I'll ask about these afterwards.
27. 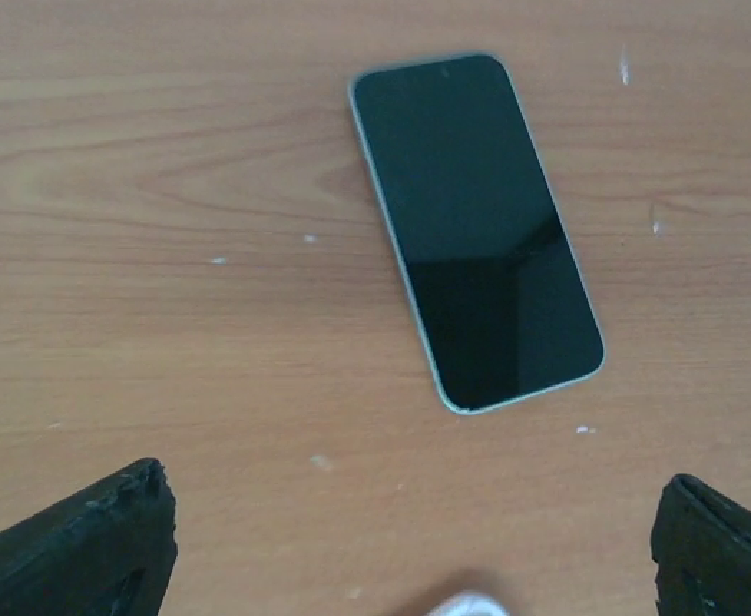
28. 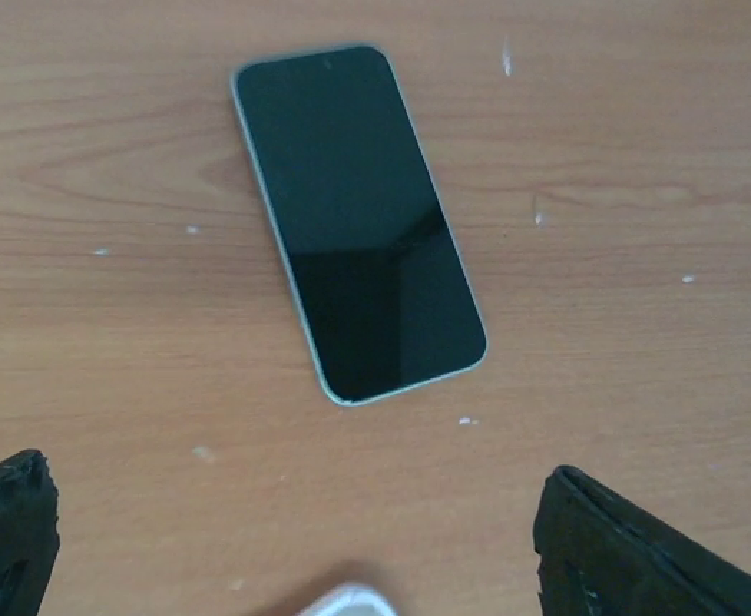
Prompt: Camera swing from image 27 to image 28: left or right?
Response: right

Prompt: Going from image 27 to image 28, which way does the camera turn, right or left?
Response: right

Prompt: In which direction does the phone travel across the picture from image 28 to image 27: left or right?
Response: right

